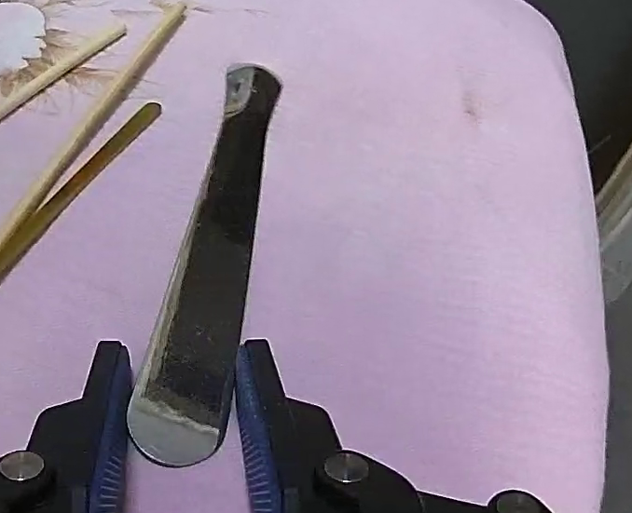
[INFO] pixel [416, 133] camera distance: 21.1 cm
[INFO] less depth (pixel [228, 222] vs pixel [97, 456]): pixel [97, 456]
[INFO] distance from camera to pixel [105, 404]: 9.6 cm
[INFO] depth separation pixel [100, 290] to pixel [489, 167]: 7.0 cm
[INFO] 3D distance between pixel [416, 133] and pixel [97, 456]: 16.7 cm
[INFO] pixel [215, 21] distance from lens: 23.0 cm
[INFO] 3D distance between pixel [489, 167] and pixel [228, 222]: 10.6 cm
